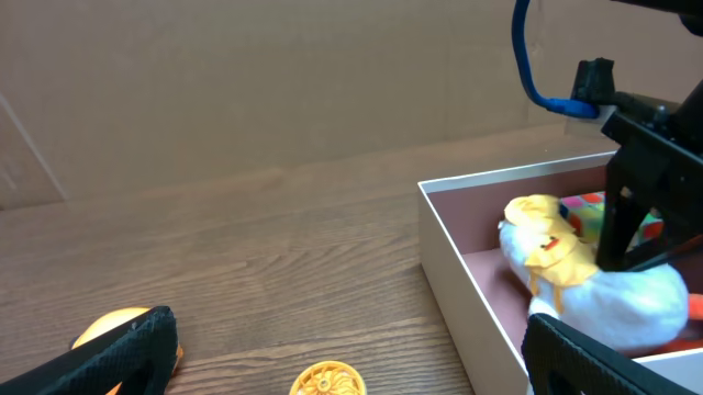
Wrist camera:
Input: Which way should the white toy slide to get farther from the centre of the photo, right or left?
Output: right
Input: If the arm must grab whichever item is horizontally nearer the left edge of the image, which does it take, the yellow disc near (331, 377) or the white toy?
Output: the yellow disc
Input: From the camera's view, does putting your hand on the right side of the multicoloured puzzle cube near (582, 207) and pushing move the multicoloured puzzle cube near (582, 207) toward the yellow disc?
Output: yes
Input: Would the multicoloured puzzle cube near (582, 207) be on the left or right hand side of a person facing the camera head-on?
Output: left
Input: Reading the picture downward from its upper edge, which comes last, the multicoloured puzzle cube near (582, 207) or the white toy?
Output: the white toy
